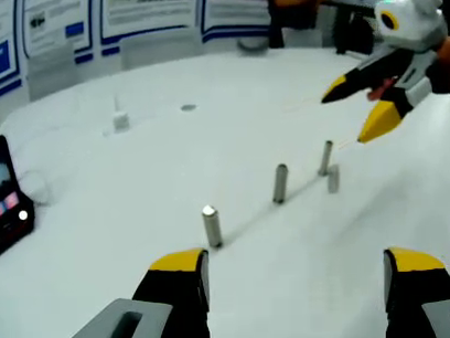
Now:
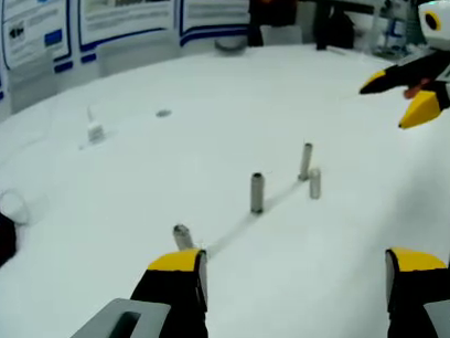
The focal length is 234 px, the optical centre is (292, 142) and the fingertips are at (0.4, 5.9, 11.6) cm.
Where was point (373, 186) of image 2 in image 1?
[388, 184]
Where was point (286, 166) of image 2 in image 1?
[306, 160]
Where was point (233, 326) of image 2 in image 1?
[244, 317]
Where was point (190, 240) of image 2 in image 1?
[217, 221]
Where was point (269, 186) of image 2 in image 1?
[291, 178]
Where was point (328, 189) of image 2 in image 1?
[346, 185]
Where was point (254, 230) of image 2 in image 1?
[274, 219]
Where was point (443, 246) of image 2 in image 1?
out of view
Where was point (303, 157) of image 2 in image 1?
[324, 153]
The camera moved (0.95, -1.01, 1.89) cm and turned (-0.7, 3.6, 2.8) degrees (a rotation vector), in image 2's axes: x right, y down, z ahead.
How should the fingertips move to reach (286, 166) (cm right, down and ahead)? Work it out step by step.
Match in image 1: (306, 160)
Lens distortion: small
Without the rotation = (306, 160) rotated by (0.7, -3.6, -2.8) degrees = (292, 157)
Shift in y = 157 - 166 = -9 px, too small to triangulate
Estimated depth ≈ 36.4 cm
Right of the camera = (x - centre x) * depth / focal length = (286 - 292) * 36.4 / 234 = -0.9 cm
Down from the camera = (y - centre y) * depth / focal length = (166 - 142) * 36.4 / 234 = 3.7 cm
Offset = (right, down, depth) - fingertips = (-0.9, 3.7, 36.4) - (0.4, 5.9, 11.6) = (-1.3, -2.2, 24.8) cm
Would closing now pinch that exact spot? no
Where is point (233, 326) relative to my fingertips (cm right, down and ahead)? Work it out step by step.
Match in image 1: (244, 317)
Lens distortion: too large to triangulate
Estimated depth ≈ 15.3 cm
Right of the camera ≈ -5.2 cm
Down from the camera ≈ 16.0 cm
Offset = (right, down, depth) - fingertips = (-5.2, 16.0, 15.3) - (0.4, 5.9, 11.6) = (-5.6, 10.1, 3.7) cm
Would closing now pinch that exact spot? no
